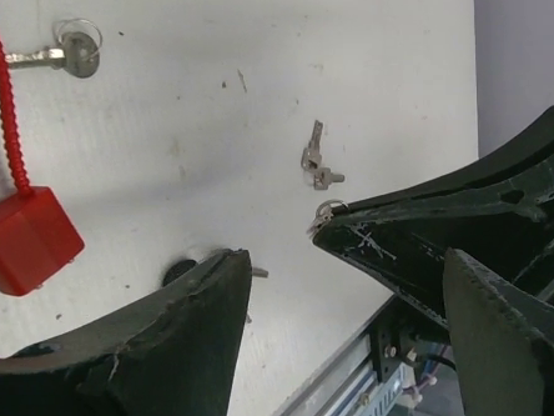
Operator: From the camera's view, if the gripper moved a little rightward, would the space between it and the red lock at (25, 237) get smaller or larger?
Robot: Larger
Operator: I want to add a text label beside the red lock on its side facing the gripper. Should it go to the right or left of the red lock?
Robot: Right
